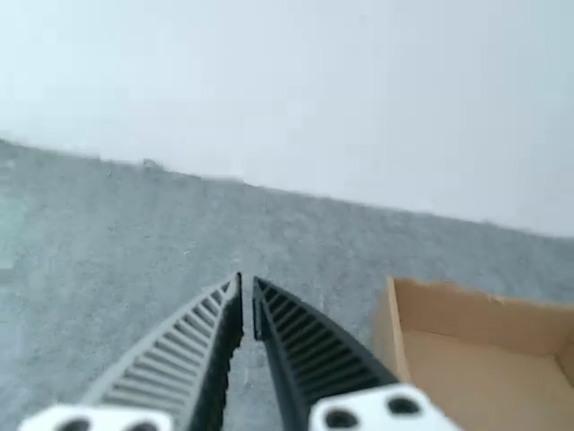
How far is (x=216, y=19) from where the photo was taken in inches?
15.67

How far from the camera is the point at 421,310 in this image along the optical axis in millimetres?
312

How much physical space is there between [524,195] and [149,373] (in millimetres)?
490

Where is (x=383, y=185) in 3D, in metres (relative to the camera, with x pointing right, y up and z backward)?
(0.116, 0.038, -0.478)

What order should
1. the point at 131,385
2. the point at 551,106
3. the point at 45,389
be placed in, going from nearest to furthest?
1. the point at 131,385
2. the point at 45,389
3. the point at 551,106

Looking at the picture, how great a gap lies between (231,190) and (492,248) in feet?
0.976

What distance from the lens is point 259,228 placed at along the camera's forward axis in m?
0.417

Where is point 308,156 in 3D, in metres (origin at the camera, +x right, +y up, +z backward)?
(0.026, 0.071, -0.468)

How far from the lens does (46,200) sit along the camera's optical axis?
1.346 feet

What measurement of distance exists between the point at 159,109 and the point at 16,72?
0.533 ft

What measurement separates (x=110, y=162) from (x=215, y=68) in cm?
17.6

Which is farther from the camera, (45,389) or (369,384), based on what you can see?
(45,389)

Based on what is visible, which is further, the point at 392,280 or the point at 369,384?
the point at 392,280

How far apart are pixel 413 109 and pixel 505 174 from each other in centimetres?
13.3

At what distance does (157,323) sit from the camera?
0.990 ft

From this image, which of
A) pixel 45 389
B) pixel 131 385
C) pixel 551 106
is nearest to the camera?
pixel 131 385

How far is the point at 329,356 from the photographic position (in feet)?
0.304

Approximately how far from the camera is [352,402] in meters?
0.074

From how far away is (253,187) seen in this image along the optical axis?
484 mm

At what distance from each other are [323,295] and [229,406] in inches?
4.94

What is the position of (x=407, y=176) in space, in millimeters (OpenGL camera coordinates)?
(141, 48, -469)

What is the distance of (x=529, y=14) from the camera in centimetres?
36.6

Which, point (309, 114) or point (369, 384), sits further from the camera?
point (309, 114)
